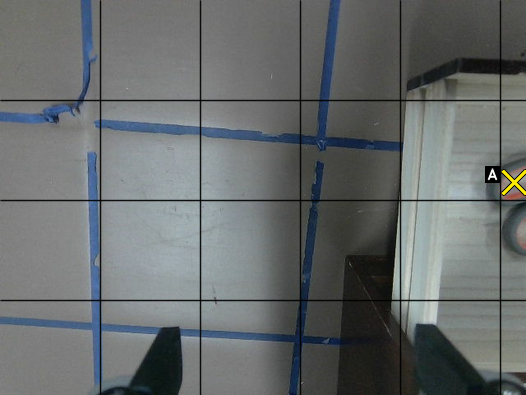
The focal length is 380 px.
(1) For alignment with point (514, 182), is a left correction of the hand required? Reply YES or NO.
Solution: NO
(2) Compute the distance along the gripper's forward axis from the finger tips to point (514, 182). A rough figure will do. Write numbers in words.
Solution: fourteen centimetres
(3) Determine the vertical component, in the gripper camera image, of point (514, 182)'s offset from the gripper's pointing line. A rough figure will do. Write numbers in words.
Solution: up: six centimetres
